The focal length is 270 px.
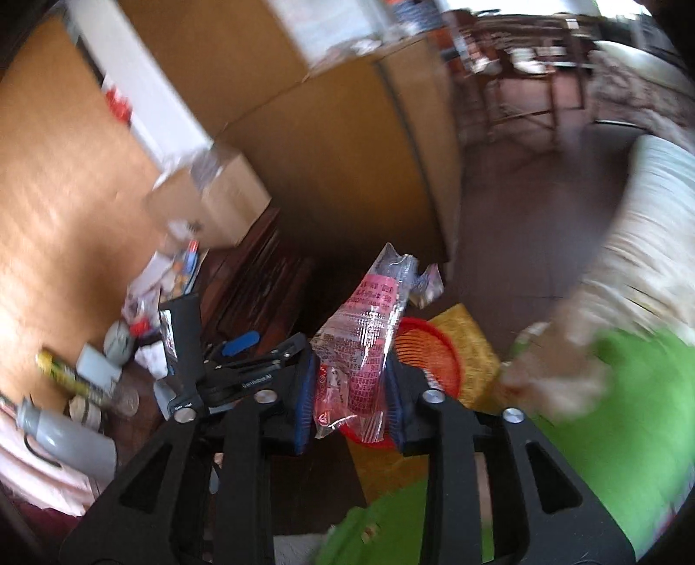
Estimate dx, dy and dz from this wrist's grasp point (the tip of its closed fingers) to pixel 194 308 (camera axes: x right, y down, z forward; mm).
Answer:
(-136, -10, 77)

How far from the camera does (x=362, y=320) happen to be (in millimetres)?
87

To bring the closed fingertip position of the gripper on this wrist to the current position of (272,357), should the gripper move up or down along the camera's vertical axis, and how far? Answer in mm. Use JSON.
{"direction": "down", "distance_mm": 36}

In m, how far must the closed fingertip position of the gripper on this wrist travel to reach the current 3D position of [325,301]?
0.88

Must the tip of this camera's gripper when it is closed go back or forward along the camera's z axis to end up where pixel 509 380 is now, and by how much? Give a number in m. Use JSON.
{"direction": "forward", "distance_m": 0.100}

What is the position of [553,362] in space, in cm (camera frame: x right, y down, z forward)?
(17.8, 7.3, 17.3)

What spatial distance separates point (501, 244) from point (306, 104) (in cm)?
74.7

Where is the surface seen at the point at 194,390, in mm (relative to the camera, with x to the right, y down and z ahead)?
(-134, 98, 190)

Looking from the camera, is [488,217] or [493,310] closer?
[493,310]

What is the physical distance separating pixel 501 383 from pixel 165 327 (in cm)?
34.0

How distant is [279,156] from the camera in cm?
63.0

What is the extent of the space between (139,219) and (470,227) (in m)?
1.21

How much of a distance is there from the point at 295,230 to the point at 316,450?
0.69m

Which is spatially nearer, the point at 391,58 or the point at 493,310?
the point at 391,58

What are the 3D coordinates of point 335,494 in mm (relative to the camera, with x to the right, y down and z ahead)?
(-33, 581, 543)

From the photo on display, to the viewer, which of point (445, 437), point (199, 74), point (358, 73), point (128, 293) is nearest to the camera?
point (445, 437)

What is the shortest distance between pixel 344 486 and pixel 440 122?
3.738 ft

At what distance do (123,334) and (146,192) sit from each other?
0.50 m

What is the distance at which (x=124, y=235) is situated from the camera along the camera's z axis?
664mm

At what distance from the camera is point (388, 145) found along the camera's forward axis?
1.703ft

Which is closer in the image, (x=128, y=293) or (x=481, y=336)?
(x=481, y=336)

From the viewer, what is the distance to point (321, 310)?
98.5 centimetres

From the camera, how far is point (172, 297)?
24.36 inches

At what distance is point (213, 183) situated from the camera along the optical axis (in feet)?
1.87

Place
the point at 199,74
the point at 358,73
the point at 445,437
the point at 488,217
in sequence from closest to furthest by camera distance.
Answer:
the point at 445,437
the point at 358,73
the point at 199,74
the point at 488,217

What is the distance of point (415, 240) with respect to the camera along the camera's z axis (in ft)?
2.37

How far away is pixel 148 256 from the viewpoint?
29.54 inches
